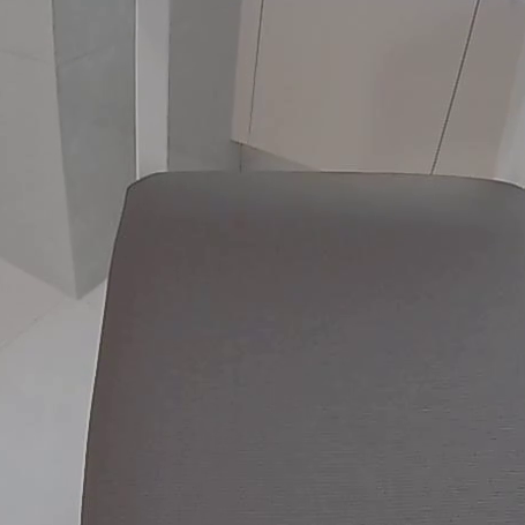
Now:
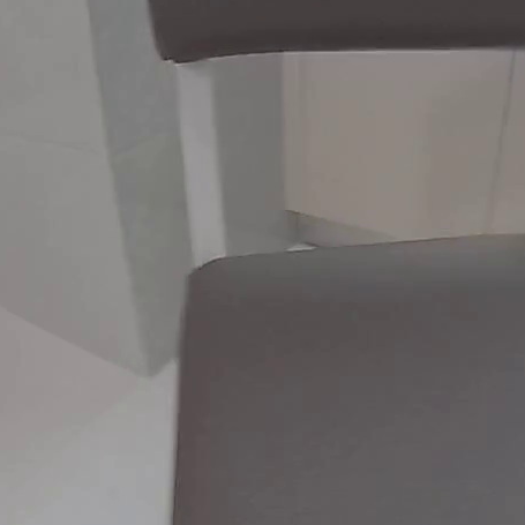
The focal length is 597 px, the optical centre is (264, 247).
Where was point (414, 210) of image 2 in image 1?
[361, 151]
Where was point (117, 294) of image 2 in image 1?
[52, 210]
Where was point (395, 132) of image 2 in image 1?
[349, 70]
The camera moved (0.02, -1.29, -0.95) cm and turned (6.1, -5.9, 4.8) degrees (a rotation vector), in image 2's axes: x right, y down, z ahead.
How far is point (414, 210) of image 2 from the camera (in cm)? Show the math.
In image 1: (361, 151)
Lens distortion: small
Without the rotation = (361, 151) rotated by (-6.1, 5.9, -4.8) degrees = (418, 204)
Disparity in y = 204 − 210 = -6 px, too small to triangulate
Depth by eye ≈ 110.6 cm
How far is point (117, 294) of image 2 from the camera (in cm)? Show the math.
In image 1: (52, 210)
Lens distortion: too large to triangulate
Depth by eye ≈ 89.8 cm
